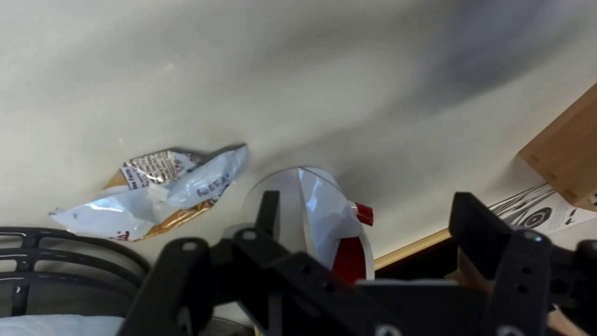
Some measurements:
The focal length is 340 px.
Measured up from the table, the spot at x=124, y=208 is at 3.3 cm.
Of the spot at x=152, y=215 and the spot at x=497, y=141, the spot at x=497, y=141 is lower.
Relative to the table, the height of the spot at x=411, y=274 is 1.6 cm.
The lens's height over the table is 15.3 cm.
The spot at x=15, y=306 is 3.8 cm above the table.
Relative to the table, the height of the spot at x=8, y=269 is 2.1 cm.
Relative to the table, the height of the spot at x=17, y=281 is 3.0 cm.
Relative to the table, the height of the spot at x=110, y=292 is 2.9 cm.
